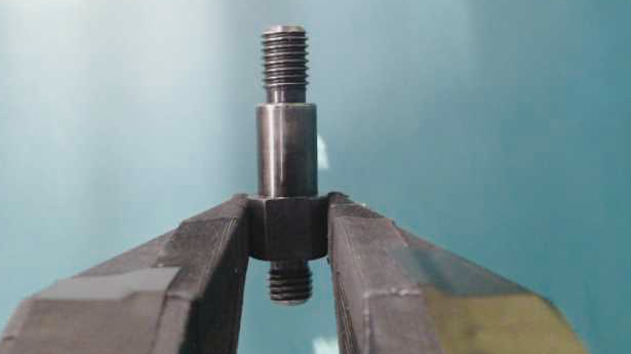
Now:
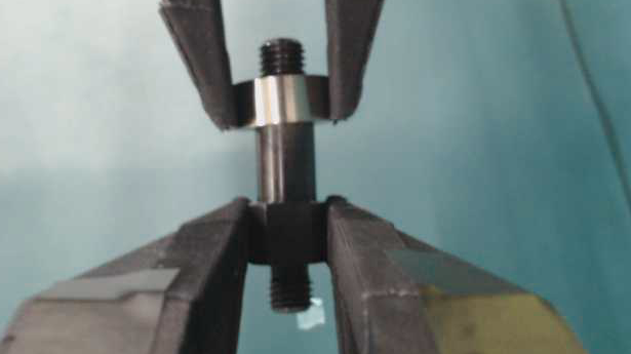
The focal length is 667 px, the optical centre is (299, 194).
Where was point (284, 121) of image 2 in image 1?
moved
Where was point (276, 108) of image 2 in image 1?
moved
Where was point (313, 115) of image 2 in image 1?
moved
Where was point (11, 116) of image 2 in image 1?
out of view
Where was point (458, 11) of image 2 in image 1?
out of view
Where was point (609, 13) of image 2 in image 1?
out of view
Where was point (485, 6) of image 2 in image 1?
out of view
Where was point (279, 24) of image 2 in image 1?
out of view
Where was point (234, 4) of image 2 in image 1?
out of view
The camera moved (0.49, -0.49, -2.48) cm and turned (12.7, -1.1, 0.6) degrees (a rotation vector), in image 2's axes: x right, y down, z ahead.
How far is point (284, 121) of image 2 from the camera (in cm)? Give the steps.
In image 1: it moved, so can't triangulate
Depth ≈ 15.8 cm
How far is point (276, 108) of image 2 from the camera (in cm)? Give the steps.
In image 1: it moved, so can't triangulate
Depth ≈ 15.8 cm
